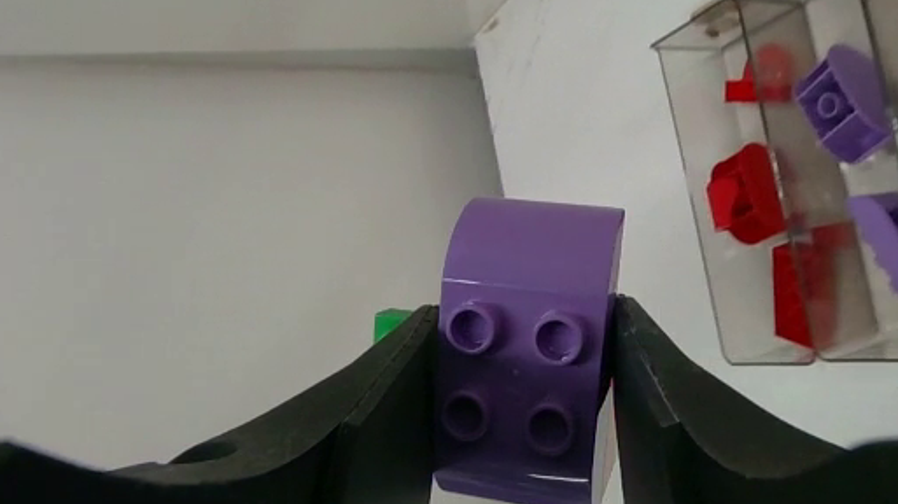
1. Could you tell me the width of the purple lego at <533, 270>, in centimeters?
About 3.0 centimeters across.
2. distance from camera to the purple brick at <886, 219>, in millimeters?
It's 376 millimeters away.
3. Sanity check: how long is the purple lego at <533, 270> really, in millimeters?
Approximately 57 millimeters.
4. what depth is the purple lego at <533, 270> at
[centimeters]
Maybe 12.5 centimeters.
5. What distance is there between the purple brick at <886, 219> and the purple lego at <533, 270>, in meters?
Best guess: 0.313 meters.
